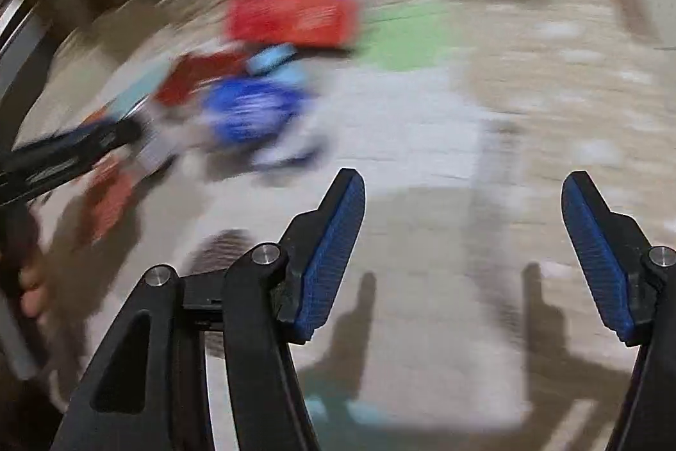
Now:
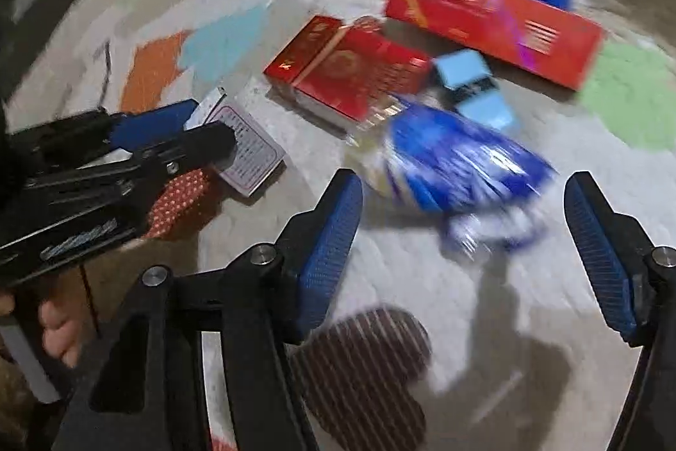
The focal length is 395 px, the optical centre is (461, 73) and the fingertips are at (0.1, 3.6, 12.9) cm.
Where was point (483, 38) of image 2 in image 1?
[285, 31]
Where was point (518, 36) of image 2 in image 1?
[305, 20]
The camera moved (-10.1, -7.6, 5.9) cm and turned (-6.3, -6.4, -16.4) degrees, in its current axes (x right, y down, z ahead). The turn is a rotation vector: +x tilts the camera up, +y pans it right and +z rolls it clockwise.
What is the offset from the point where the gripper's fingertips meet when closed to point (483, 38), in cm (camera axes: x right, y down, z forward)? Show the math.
Same point in image 1: (285, 31)
Lens distortion: too large to triangulate
Estimated depth ≈ 23.0 cm
Right of the camera = (x - centre x) · depth / focal length = (483 - 461) · 23.0 / 395 = 1.3 cm
Down from the camera = (y - centre y) · depth / focal length = (38 - 73) · 23.0 / 395 = -2.0 cm
From the fingertips = (right, down, depth) - fingertips = (1.3, -2.0, 23.0) - (0.1, 3.6, 12.9) = (1.2, -5.6, 10.1) cm
If I closed now, would that point be between the fingertips? no
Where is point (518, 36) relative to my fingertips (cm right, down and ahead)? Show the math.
Same point in image 1: (305, 20)
Lens distortion: too large to triangulate
Estimated depth ≈ 22.3 cm
Right of the camera = (x - centre x) · depth / focal length = (518 - 461) · 22.3 / 395 = 3.2 cm
Down from the camera = (y - centre y) · depth / focal length = (36 - 73) · 22.3 / 395 = -2.1 cm
From the fingertips = (right, down, depth) - fingertips = (3.2, -2.1, 22.3) - (0.1, 3.6, 12.9) = (3.1, -5.7, 9.4) cm
If I closed now, would that point be between the fingertips? no
